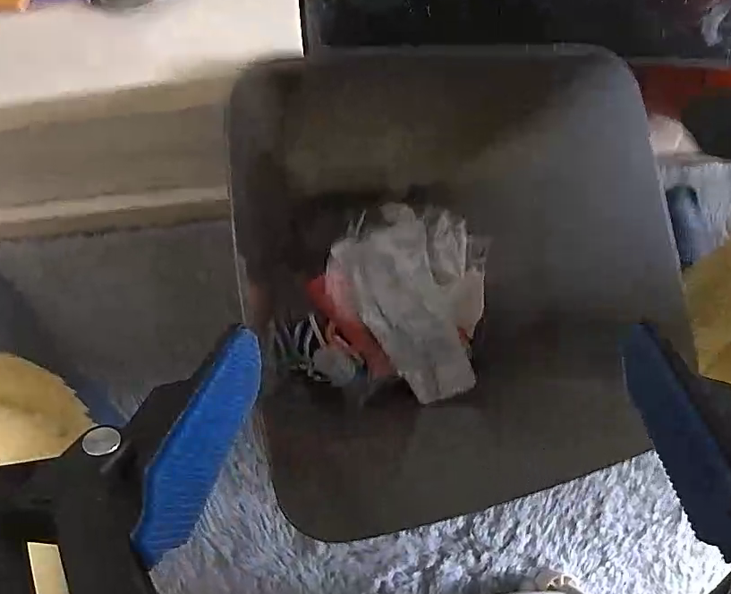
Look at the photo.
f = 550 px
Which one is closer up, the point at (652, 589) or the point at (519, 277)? the point at (519, 277)
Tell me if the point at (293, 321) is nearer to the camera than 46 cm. yep
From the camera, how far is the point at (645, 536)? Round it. 45 cm
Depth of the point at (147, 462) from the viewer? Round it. 8 cm
